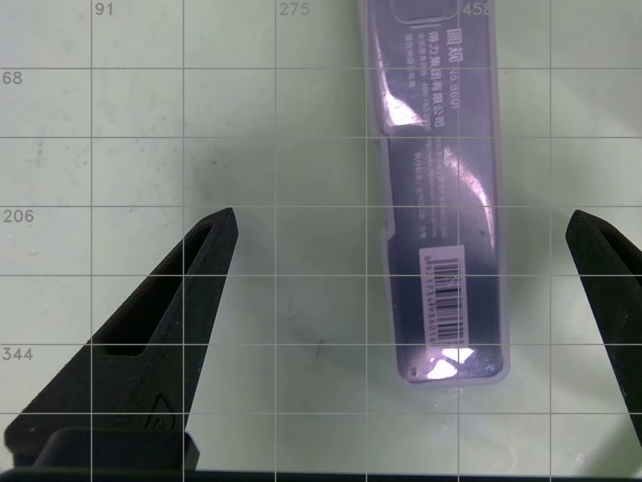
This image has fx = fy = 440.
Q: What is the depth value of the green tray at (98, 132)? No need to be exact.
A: 6 in.
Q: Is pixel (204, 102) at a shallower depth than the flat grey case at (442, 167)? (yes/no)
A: No.
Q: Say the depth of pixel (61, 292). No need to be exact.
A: 6 in.
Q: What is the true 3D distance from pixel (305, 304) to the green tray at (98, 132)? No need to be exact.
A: 3 in.
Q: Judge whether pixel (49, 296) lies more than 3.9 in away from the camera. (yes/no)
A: Yes.
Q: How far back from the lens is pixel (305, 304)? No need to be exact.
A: 6 in.
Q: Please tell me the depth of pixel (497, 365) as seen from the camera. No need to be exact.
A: 5 in.
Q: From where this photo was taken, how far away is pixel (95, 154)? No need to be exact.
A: 6 in.
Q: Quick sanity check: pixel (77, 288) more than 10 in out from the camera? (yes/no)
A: No.
